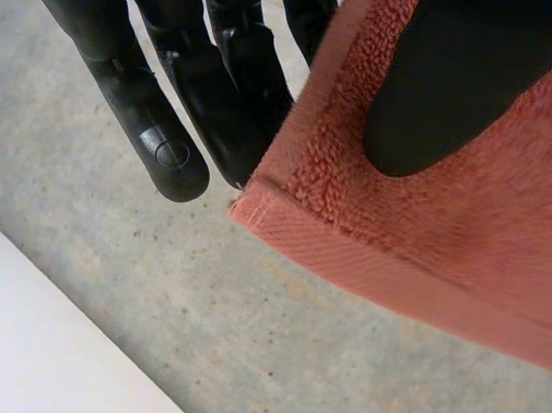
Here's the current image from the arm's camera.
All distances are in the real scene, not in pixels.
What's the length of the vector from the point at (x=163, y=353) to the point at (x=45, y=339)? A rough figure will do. About 154 millimeters, straight-line.
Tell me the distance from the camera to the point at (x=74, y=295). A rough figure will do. 689 millimeters, roughly.
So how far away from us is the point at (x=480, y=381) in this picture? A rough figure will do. Approximately 462 millimeters.
